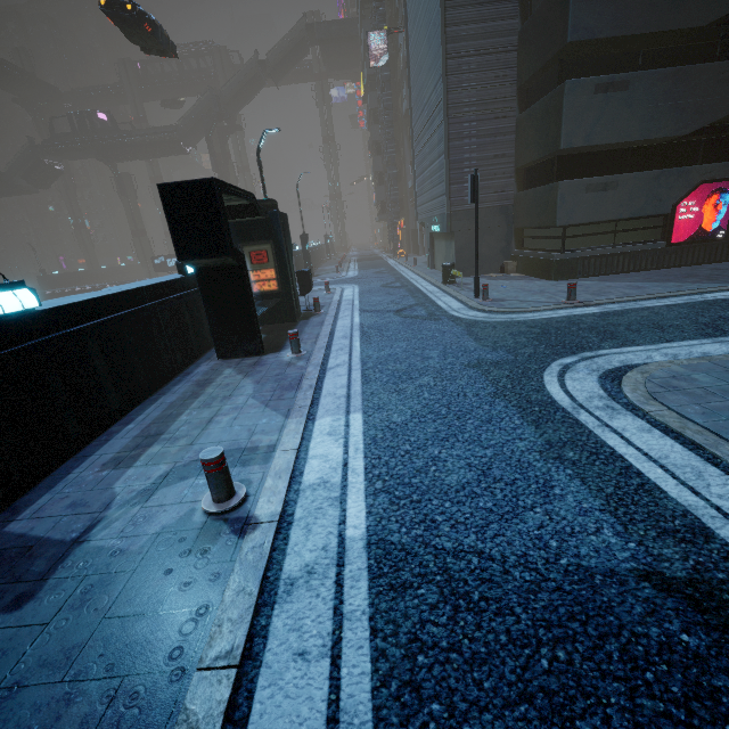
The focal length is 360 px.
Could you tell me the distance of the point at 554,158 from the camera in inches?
547

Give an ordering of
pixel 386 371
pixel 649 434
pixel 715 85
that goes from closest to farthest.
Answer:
1. pixel 649 434
2. pixel 386 371
3. pixel 715 85

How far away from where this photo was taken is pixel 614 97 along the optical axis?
39.8 ft

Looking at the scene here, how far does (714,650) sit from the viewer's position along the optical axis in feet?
6.98

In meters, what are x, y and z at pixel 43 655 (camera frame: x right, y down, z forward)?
(-2.22, 2.02, 2.53)

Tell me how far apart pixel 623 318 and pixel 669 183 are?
8.46 m

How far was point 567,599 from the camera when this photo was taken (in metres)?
2.50

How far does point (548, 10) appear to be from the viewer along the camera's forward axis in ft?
41.1

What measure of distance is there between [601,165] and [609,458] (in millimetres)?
14857

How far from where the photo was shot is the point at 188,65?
63.5 meters

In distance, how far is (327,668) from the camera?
2.26 metres

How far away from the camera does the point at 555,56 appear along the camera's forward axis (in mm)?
12539

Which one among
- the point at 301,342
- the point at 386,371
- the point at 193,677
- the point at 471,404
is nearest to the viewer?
the point at 193,677

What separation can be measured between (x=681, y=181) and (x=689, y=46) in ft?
15.3

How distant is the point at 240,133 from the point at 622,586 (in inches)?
2976

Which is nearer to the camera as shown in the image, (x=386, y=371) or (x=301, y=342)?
(x=386, y=371)

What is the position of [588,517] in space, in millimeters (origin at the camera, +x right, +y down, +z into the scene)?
(1933, 1323, 3148)

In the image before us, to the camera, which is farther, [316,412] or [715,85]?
[715,85]

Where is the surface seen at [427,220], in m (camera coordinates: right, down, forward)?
(3.82, -8.70, 22.02)

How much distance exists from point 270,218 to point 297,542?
10.0m

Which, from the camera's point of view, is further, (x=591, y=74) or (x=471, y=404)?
(x=591, y=74)

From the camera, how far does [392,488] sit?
12.4 feet

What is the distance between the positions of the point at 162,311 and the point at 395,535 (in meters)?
7.06
